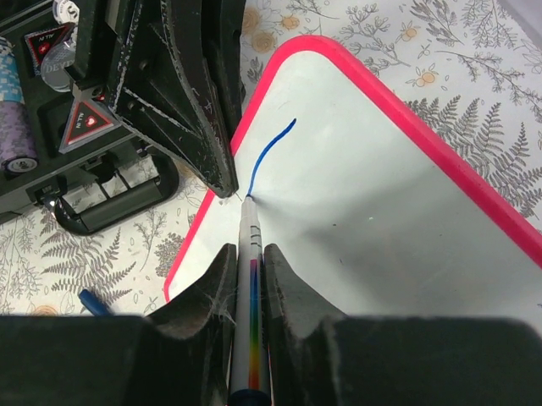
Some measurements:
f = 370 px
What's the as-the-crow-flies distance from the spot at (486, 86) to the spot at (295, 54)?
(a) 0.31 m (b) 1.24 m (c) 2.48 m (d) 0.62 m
a
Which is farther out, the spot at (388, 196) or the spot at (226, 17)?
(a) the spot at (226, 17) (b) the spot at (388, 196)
a
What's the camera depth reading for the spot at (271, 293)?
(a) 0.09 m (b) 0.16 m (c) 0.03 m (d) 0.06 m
a
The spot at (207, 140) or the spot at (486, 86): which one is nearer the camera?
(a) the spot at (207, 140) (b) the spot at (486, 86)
a
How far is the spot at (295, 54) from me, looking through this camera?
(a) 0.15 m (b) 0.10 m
a
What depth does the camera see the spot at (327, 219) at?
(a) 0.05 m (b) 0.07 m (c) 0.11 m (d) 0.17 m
d
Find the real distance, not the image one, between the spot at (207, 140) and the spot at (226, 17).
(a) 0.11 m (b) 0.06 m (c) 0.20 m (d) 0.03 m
b
